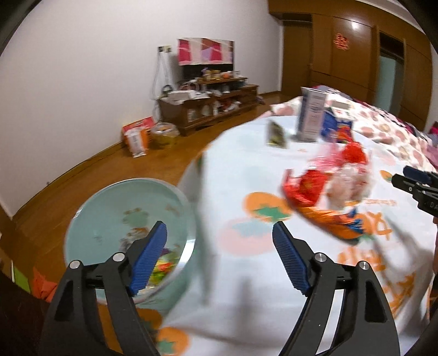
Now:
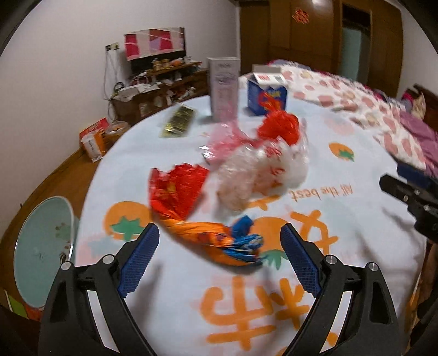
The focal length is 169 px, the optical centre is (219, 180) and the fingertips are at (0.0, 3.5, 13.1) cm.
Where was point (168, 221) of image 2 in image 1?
[308, 208]
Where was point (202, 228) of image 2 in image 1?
[334, 213]
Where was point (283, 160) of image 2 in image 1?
[367, 177]
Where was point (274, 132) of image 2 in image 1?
[353, 157]
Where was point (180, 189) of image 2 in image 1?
[313, 187]
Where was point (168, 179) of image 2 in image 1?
[305, 178]
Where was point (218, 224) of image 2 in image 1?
[339, 212]
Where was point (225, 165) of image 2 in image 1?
[341, 175]
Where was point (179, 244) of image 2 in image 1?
[314, 225]
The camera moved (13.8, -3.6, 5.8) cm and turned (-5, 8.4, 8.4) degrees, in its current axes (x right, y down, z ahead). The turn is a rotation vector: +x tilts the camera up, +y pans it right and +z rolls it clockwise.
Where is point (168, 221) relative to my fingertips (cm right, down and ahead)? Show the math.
In image 1: (308, 208)
Lens distortion: too large to triangulate
Depth ≈ 15.4 cm
Right of the camera ≈ -4.8 cm
Down from the camera ≈ 4.0 cm
From the fingertips = (right, down, depth) − fingertips = (-4.8, 4.0, 15.4) − (0.0, 3.5, 13.1) = (-4.8, 0.5, 2.3) cm
If I closed now, would that point be between the fingertips? no
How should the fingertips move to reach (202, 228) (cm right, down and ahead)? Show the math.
In image 1: (334, 213)
Lens distortion: too large to triangulate
Depth ≈ 14.1 cm
Right of the camera ≈ -1.5 cm
Down from the camera ≈ 4.2 cm
From the fingertips = (right, down, depth) − fingertips = (-1.5, 4.2, 14.1) − (0.0, 3.5, 13.1) = (-1.5, 0.7, 1.0) cm
If I closed now, would that point be between the fingertips? maybe
